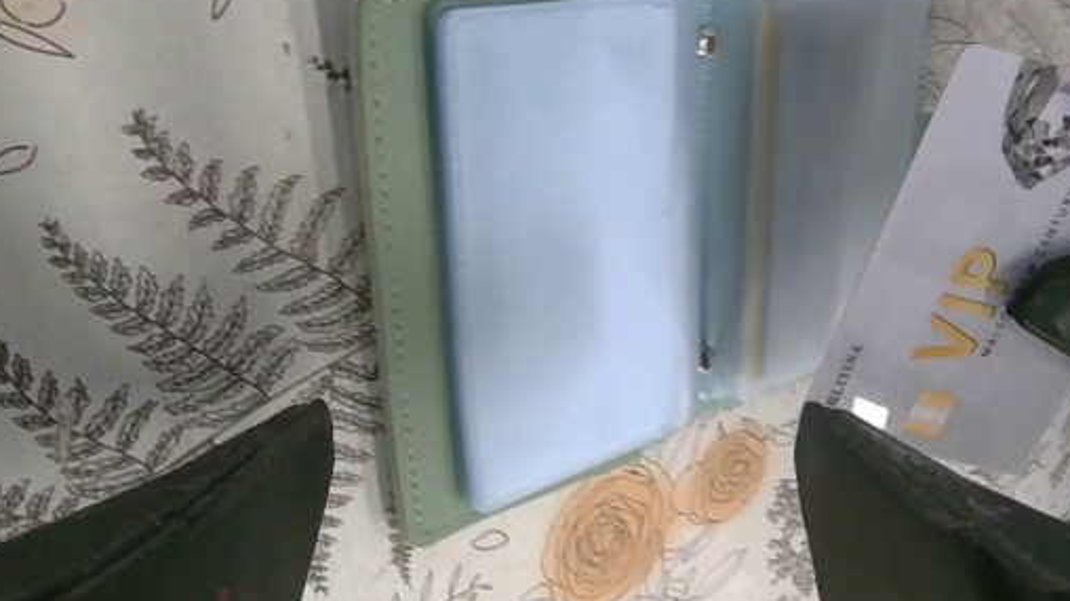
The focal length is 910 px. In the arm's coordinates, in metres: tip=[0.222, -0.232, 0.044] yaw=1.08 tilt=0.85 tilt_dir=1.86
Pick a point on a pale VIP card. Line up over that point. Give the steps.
Pale VIP card: pixel (1064, 159)
Spot straight below the gripper: (478, 380)
Offset right in the image ≈ 0.091 m
Offset up in the image ≈ 0.040 m
Image right, in the arm's axes = (cos(yaw), sin(yaw)) = (cos(1.08), sin(1.08)) = (0.471, 0.882)
Image up, in the arm's axes = (-sin(yaw), cos(yaw)) = (-0.882, 0.471)
Move = offset right · image right + offset up · image up = 0.091 · (0.471, 0.882) + 0.040 · (-0.882, 0.471) = (0.008, 0.099) m
Target = tip + move = (0.222, -0.232) + (0.008, 0.099) = (0.230, -0.133) m
Distance to move = √(0.008² + 0.099²) = 0.099 m
Lined up to begin with (within 0.02 m)? 0.099 ≥ 0.02, so no
